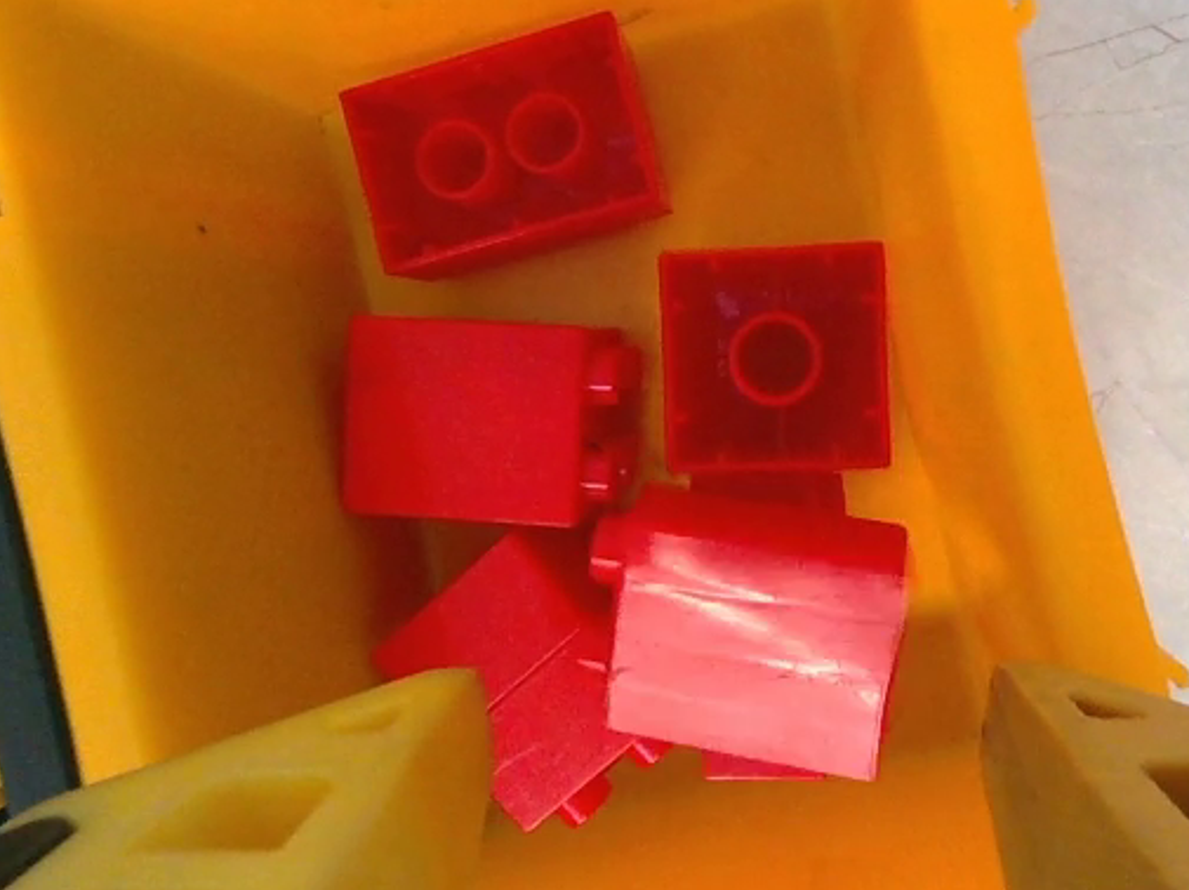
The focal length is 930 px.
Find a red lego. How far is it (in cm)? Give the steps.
Position in the image: (502, 154)
Opposite edges: (366, 192), (644, 110)
Size in pixels = sqrt((644 - 366)^2 + (192 - 110)^2) = 290 px
Real size ≈ 4.9 cm
Depth = focal length * real size / size in pixels = 930 * 4.9 / 290 = 15.7 cm
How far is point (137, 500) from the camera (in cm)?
11.0
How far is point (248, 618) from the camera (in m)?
0.12
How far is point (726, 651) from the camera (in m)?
0.13
